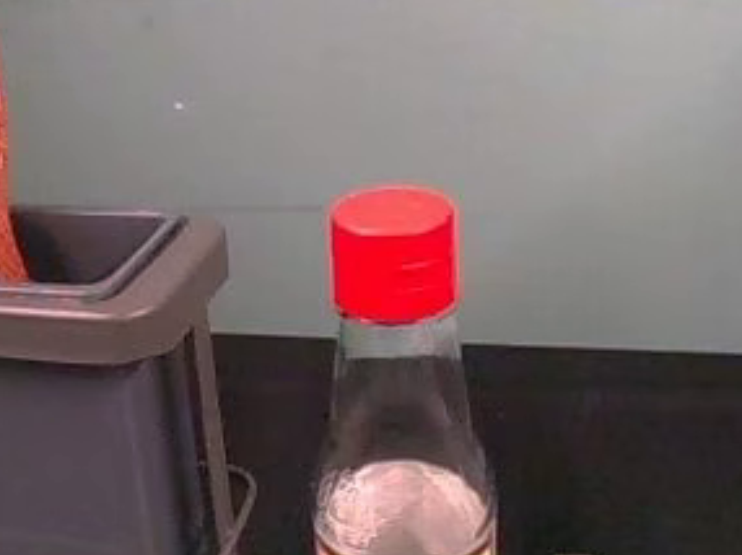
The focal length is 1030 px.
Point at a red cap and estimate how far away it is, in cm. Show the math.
Position in the image: (395, 229)
Edges: (394, 188), (394, 322)
Apparent size = 322 - 188 = 134 px
Physical size ≈ 3.2 cm
Distance = focal length * physical size / apparent size = 1030 * 3.2 / 134 = 24.6 cm
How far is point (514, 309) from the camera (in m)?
0.827
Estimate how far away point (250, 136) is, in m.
0.816
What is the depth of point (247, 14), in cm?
77.7
